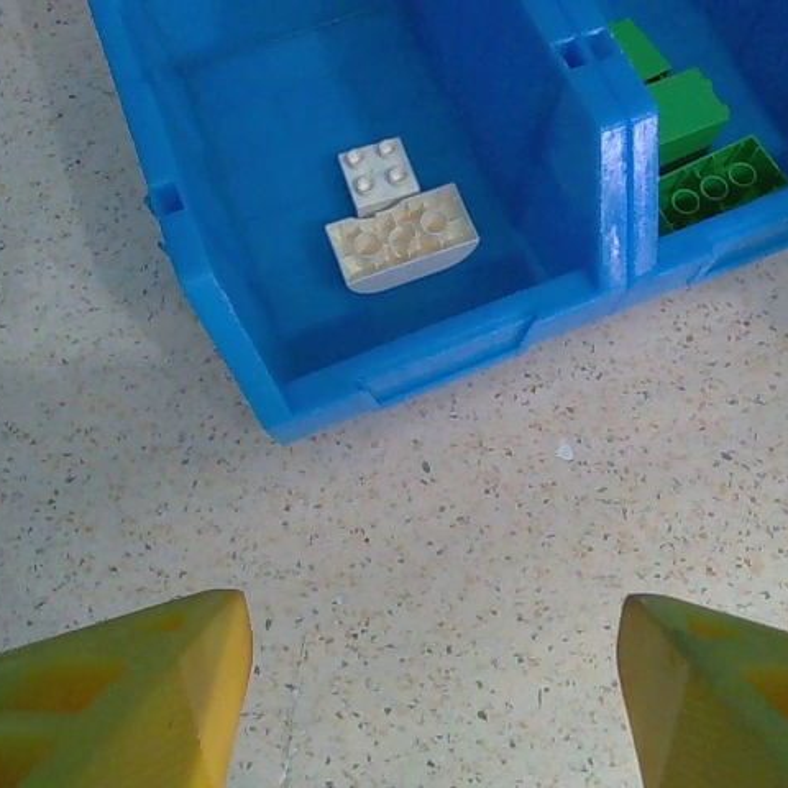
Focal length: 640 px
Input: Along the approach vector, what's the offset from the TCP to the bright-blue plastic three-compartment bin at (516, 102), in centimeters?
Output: 21.4cm more.
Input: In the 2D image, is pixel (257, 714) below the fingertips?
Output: Yes.
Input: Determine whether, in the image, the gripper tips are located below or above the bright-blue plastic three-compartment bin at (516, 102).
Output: In the image, the gripper tips are below the bright-blue plastic three-compartment bin at (516, 102).
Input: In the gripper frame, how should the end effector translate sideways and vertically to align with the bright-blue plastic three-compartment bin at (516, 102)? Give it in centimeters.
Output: Shift 3.2cm right and 6.1cm up.
